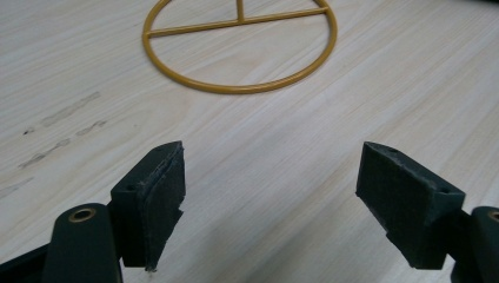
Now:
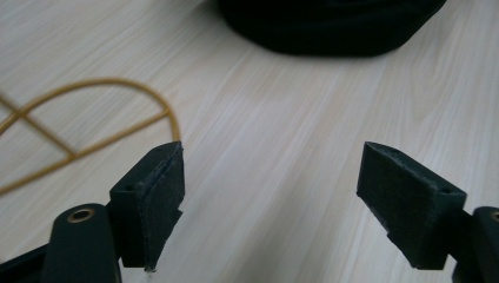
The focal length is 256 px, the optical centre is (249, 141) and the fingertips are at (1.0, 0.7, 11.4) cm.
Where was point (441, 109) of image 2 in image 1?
out of view
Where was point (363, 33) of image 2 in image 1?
out of view
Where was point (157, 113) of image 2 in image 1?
[316, 8]
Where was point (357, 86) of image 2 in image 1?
out of view
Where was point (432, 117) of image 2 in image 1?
out of view
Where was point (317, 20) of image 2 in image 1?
out of view
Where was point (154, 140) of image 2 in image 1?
[310, 29]
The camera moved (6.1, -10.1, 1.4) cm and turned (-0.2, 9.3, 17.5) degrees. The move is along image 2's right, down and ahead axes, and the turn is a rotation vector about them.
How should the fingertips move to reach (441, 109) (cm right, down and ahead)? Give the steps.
Same point in image 1: out of view, so can't triangulate
Estimated depth ≈ 20.5 cm
Right of the camera ≈ 15.6 cm
Down from the camera ≈ -2.6 cm
From the fingertips = (right, down, depth) − fingertips = (15.6, -2.6, 20.5) − (1.0, 0.7, 11.4) = (14.6, -3.3, 9.1) cm
Between the fingers? no
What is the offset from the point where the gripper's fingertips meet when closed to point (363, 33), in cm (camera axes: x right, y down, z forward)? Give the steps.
Same point in image 1: out of view, so can't triangulate
Estimated depth ≈ 21.5 cm
Right of the camera = (x − centre x) × depth ÷ focal length = (363 − 249) × 21.5 ÷ 256 = 9.6 cm
Down from the camera = (y − centre y) × depth ÷ focal length = (33 − 141) × 21.5 ÷ 256 = -9.1 cm
From the fingertips = (right, down, depth) − fingertips = (9.6, -9.1, 21.5) − (1.0, 0.7, 11.4) = (8.6, -9.8, 10.1) cm
Between the fingers? no
